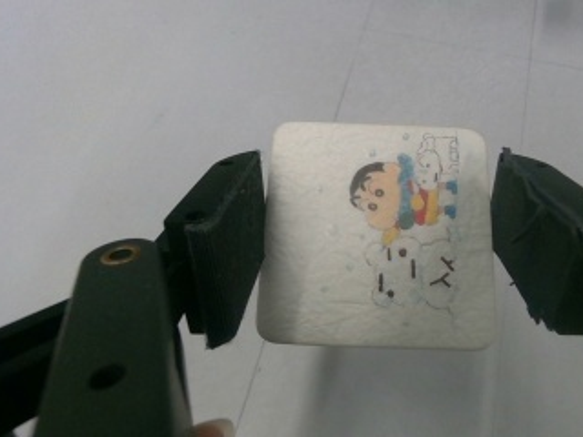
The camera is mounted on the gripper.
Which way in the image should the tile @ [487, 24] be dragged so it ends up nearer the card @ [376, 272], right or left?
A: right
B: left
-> B
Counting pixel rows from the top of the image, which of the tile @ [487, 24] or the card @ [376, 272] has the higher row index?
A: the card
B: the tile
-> A
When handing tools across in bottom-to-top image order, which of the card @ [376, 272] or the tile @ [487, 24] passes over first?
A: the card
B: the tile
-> A
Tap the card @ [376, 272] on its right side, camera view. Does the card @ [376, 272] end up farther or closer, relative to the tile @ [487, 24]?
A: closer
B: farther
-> B
